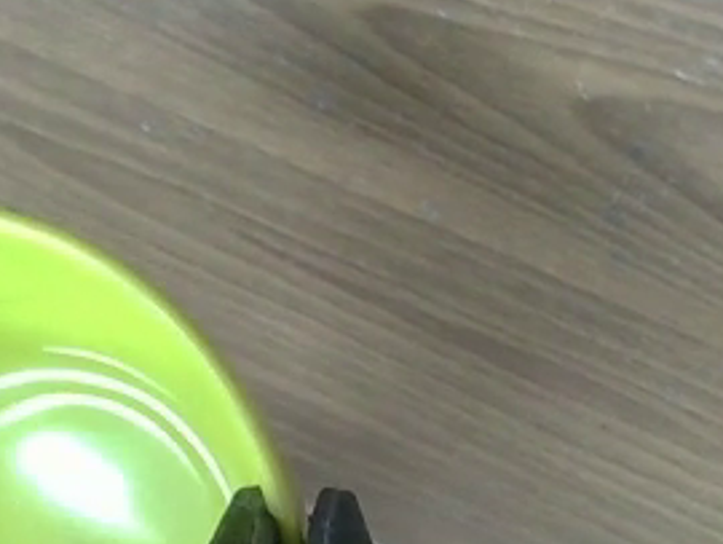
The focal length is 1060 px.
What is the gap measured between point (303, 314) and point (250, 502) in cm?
14.7

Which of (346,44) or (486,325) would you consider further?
(486,325)

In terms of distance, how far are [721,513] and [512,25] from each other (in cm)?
13.8

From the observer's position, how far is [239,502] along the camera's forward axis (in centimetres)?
13.3

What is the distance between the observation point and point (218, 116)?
0.24 metres

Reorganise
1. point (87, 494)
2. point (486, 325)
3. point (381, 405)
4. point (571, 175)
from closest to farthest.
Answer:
point (87, 494) → point (571, 175) → point (486, 325) → point (381, 405)

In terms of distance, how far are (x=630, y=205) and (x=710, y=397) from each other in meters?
0.06

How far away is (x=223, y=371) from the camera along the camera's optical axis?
130 millimetres

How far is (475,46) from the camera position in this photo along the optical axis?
205mm

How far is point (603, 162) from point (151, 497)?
10.8cm

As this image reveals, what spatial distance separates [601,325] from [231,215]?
0.09 metres

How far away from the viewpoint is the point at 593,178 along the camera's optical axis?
0.21 m

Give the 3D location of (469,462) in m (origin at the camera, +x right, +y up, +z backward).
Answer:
(0.030, -0.053, -0.289)

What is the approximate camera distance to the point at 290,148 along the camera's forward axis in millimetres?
241

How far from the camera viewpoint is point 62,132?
0.27m

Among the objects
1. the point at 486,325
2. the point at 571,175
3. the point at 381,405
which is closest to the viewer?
the point at 571,175

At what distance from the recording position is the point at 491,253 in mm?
237

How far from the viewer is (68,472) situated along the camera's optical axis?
176 mm

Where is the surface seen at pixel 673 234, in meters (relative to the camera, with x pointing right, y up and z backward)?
(0.063, 0.007, -0.213)

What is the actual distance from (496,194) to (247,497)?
0.363 ft

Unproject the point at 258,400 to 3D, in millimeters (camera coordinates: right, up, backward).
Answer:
(-31, -39, -312)

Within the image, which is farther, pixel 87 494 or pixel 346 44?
pixel 346 44

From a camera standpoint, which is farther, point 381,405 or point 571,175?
point 381,405
